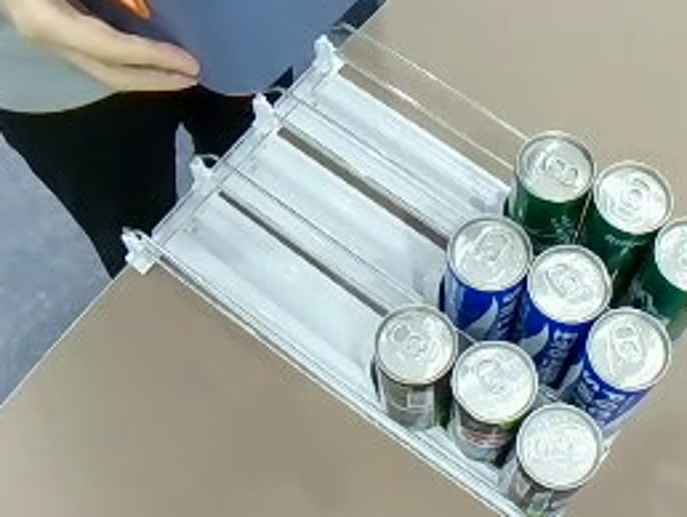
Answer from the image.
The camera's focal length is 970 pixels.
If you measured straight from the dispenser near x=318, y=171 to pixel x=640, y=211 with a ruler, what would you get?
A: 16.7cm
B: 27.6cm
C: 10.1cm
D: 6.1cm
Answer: B
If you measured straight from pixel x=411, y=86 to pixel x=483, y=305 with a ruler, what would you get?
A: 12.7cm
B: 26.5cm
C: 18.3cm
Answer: B
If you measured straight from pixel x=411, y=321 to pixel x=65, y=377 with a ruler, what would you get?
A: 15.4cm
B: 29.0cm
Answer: B
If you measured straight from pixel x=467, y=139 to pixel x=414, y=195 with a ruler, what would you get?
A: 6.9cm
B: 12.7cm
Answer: A
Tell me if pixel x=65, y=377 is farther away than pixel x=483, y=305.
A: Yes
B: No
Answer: A
